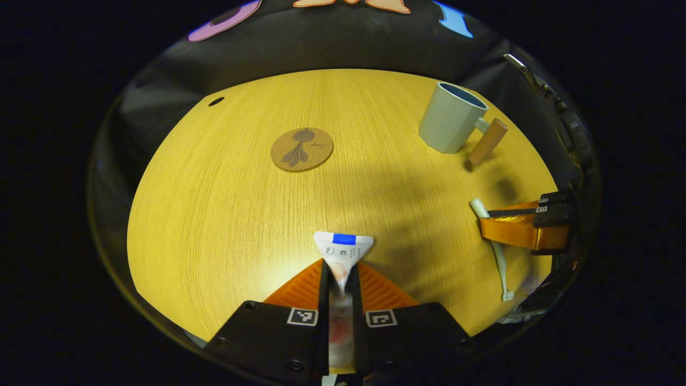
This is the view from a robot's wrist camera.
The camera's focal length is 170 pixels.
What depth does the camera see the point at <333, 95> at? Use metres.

Depth: 0.300 m.

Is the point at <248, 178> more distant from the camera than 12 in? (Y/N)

N

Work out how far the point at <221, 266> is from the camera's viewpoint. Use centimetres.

Around 13.5 cm.

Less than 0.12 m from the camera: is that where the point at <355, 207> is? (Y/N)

N

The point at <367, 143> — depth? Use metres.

It's roughly 0.224 m from the lens.

